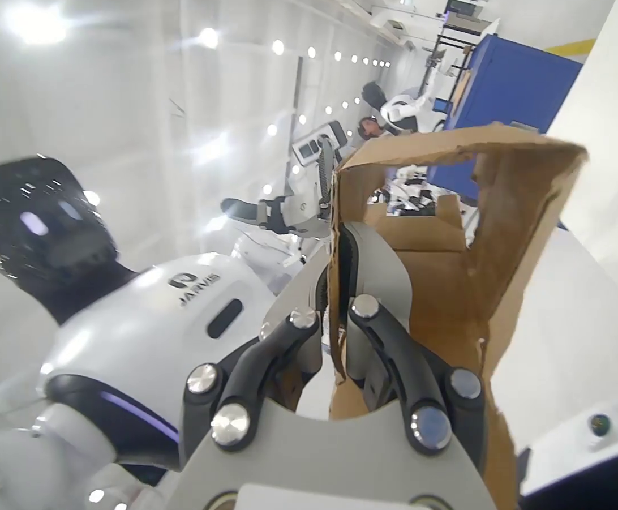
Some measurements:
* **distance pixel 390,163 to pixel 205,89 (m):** 4.42
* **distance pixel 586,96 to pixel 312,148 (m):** 0.55
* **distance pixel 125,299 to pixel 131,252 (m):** 3.89
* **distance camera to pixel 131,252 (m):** 3.65
